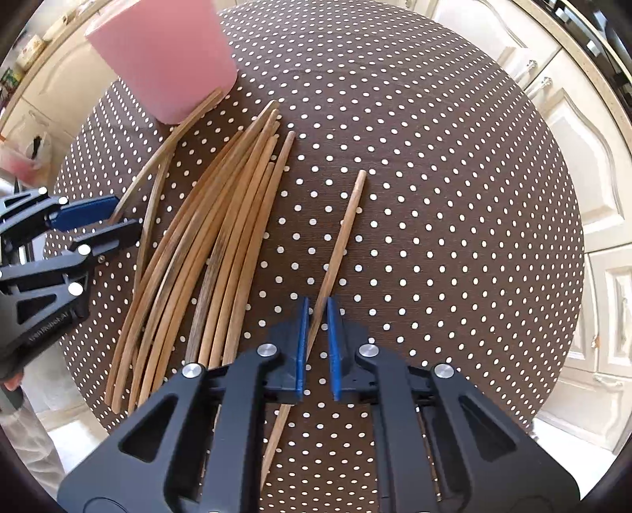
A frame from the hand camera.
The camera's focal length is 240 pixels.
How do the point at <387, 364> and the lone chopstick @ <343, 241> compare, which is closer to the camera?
The point at <387, 364> is closer to the camera.

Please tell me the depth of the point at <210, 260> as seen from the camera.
Approximately 12.1 cm.

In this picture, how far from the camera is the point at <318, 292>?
Estimated at 12.1 cm.

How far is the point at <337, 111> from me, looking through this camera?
Close to 13.7 cm.

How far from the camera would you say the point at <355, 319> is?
It's 12.0 cm away.

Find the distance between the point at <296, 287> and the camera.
The depth is 12.1 cm.

